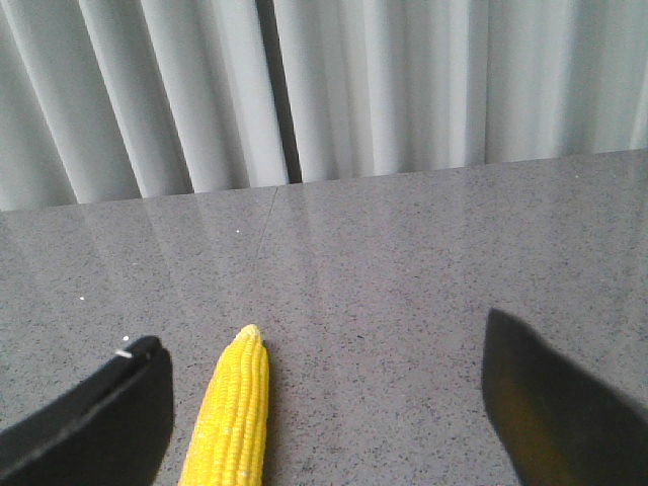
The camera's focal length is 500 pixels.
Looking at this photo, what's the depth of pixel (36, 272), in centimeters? 63.2 cm
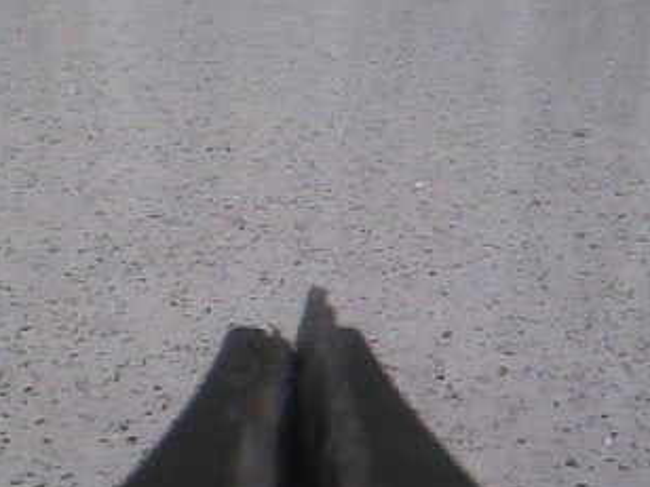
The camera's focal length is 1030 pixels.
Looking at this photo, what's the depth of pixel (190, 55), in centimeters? 49.0 cm
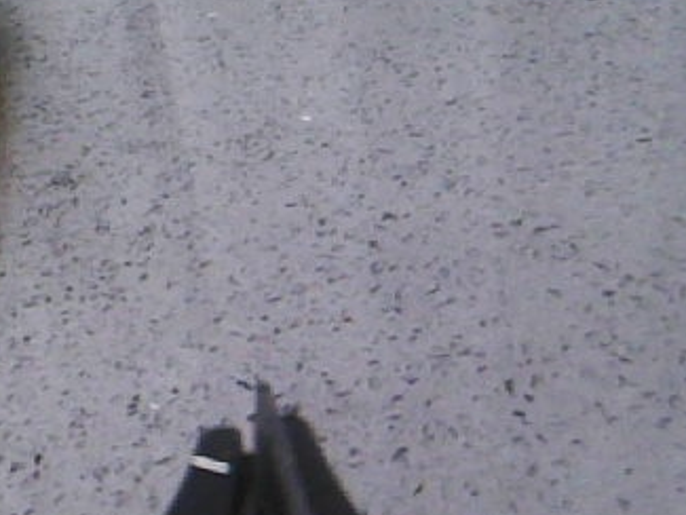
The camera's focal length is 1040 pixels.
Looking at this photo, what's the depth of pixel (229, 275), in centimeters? 22.6 cm
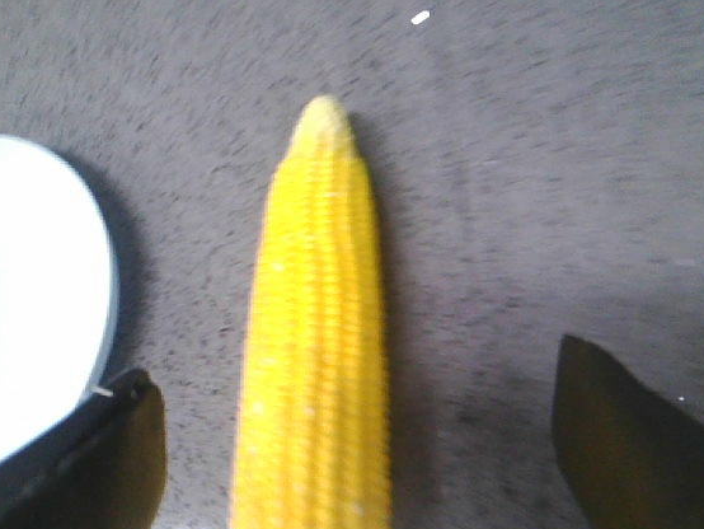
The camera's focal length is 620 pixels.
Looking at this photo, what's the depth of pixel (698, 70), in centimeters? 26.0 cm
